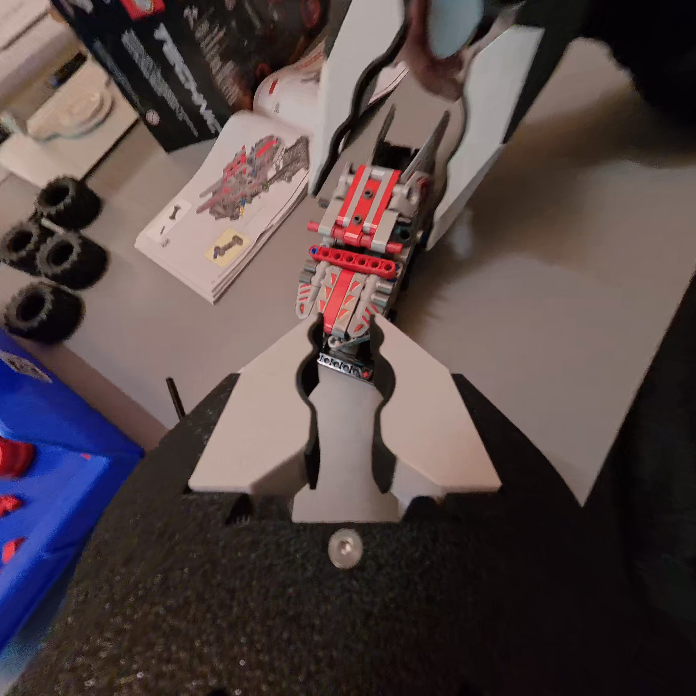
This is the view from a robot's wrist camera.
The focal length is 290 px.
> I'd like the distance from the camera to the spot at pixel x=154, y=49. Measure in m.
~0.255 m.
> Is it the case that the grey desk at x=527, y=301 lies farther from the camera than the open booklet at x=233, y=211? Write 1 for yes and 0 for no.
0
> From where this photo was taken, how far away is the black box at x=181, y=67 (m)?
~0.269 m.
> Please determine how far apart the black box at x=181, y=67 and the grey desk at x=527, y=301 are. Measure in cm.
~36.9 cm.
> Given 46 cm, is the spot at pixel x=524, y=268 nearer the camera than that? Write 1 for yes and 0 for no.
1
